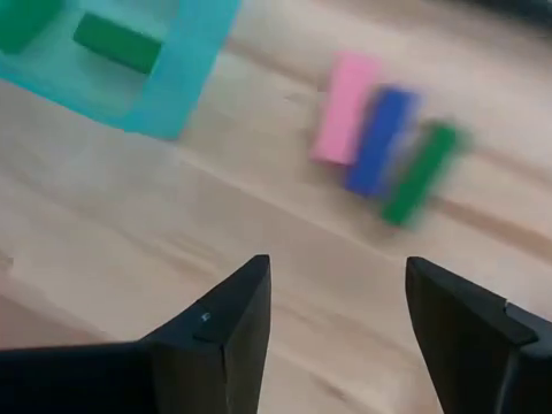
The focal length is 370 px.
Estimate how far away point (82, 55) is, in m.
0.287
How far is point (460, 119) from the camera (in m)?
0.256
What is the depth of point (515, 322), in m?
0.068
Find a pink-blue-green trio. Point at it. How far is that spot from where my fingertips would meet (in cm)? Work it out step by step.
Where the fingertips would meet: at (350, 270), depth: about 10.9 cm
Pink-blue-green trio: at (383, 127), depth: about 24.8 cm
Ahead = object depth - fingertip depth = 24.8 - 10.9 = 13.9 cm
Right of the fingertips: about 3.5 cm
Down from the fingertips: about -7.2 cm
Straight-line distance = sqrt(ahead^2 + right^2 + down^2) = sqrt(13.9^2 + 3.5^2 + (-7.2)^2) = 16.0 cm
